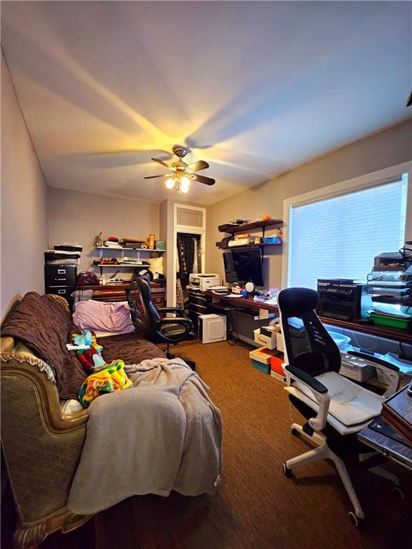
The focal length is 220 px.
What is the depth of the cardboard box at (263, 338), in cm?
283.6
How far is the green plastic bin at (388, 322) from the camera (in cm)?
174.4
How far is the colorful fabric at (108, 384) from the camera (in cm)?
122.1
